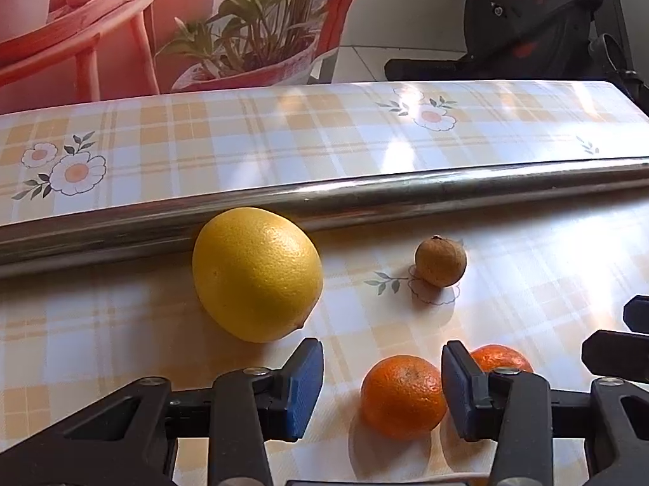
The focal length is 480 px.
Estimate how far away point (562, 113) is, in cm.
44.6
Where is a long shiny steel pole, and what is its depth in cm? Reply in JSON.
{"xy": [119, 233], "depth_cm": 20.7}
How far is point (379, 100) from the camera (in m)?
0.379
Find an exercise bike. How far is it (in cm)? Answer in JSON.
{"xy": [541, 13], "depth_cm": 103.1}
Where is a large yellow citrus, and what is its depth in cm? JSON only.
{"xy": [256, 268], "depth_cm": 18.4}
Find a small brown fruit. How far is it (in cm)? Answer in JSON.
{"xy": [439, 262], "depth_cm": 24.9}
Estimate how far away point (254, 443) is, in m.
0.073
